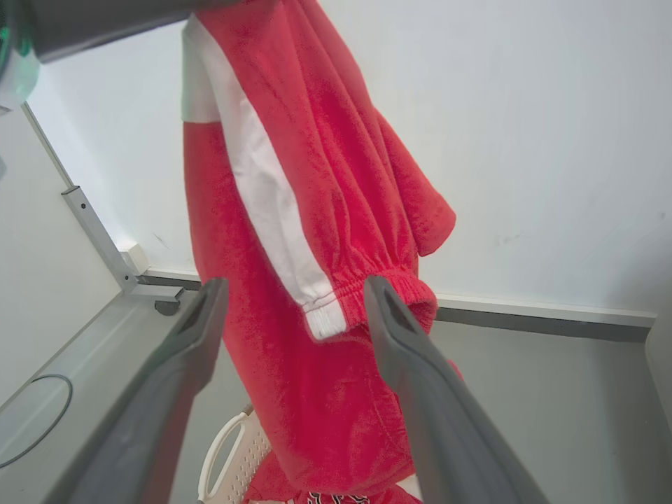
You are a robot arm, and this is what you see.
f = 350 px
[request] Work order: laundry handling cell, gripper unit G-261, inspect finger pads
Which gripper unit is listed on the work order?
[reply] G-261
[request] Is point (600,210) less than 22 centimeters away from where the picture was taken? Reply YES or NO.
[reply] NO
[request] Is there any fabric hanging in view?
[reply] Yes
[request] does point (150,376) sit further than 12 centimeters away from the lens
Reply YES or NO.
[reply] NO
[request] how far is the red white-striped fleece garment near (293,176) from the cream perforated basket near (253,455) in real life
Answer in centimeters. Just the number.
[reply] 48.1
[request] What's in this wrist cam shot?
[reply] A red garment with a white stripe hangs in front of the gripper fingers, with a light perforated basket below it and a pale wall and grey floor behind.
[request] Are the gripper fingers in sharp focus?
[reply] No, they're blurry
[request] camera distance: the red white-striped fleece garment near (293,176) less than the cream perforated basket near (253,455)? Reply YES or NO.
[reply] YES
